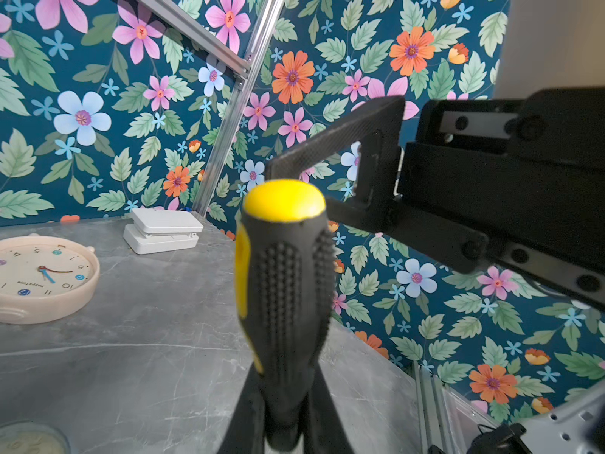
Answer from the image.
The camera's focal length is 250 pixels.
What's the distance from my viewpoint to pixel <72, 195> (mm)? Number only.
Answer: 448
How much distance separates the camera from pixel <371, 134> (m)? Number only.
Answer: 0.130
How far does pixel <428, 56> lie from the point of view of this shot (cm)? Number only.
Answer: 53.3
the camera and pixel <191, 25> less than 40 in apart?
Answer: Yes
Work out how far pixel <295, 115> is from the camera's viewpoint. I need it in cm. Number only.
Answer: 64.0
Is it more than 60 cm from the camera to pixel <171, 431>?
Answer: No
